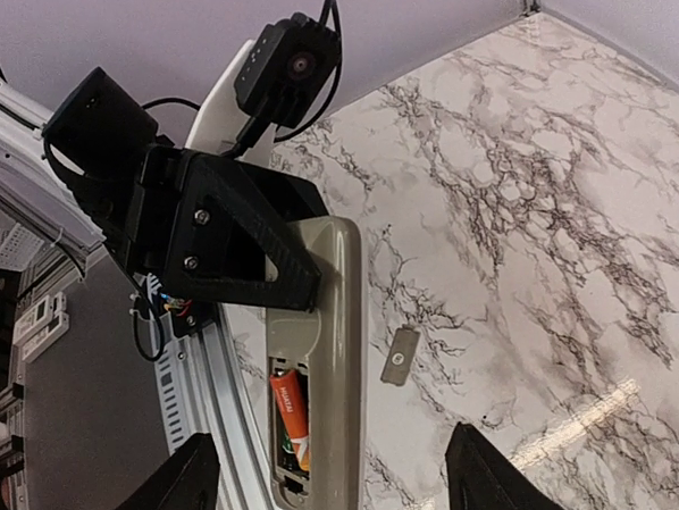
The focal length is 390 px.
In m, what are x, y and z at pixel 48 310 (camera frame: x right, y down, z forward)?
(-0.531, 0.103, 0.573)

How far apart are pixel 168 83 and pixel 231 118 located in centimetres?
43.7

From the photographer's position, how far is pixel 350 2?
0.536 m

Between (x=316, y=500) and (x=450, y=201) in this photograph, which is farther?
(x=450, y=201)

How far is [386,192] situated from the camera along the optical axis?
47.4cm

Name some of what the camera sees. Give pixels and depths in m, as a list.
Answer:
- orange battery (291, 416): 0.140 m

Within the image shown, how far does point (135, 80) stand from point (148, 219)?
0.463 m

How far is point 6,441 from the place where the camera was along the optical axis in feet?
1.532

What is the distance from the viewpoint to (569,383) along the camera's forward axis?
295 millimetres

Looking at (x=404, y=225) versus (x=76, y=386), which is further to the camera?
(x=76, y=386)

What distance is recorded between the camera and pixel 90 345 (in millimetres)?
532

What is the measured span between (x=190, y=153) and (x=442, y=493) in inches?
12.64

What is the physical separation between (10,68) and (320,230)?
23.23 inches

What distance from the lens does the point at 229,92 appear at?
0.591 feet

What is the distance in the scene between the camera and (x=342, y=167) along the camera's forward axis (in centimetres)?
52.2

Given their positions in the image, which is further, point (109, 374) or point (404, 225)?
point (109, 374)

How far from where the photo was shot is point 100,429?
0.443 meters

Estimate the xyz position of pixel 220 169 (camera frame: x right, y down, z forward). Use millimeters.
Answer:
(-50, -36, 157)
